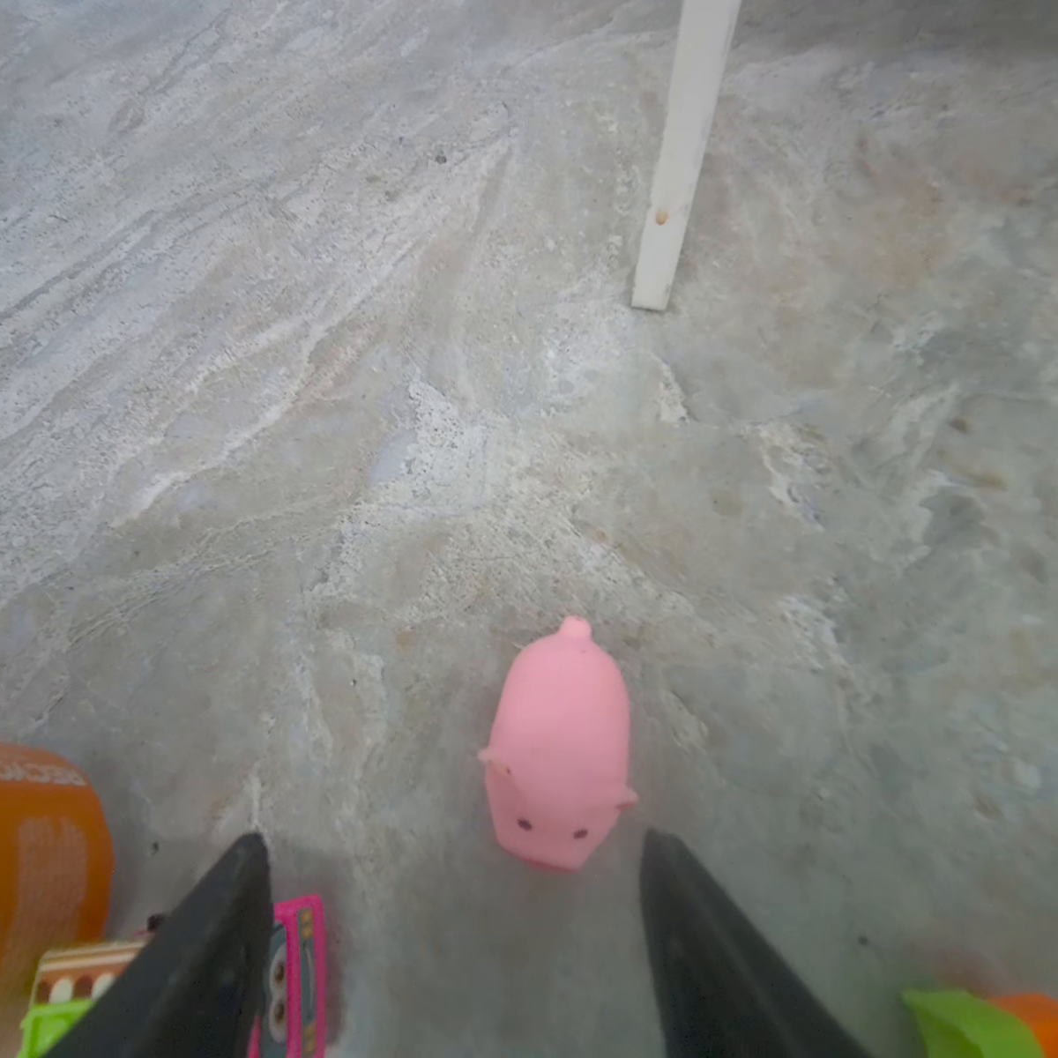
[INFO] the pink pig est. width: 0.03m
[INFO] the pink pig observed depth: 0.12m
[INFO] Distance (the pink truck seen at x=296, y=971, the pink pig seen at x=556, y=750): 0.07m
